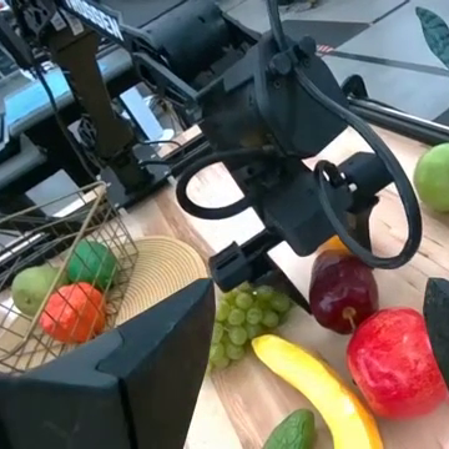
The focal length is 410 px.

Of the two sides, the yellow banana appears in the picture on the right.
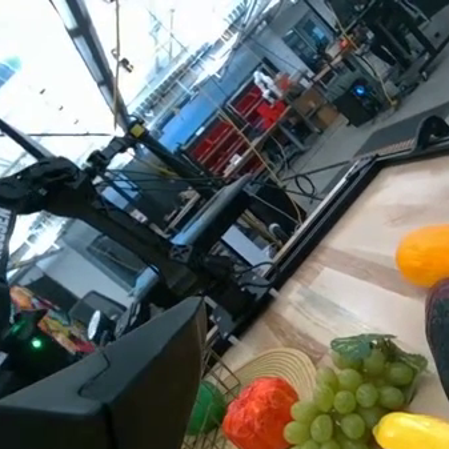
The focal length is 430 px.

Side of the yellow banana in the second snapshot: right.
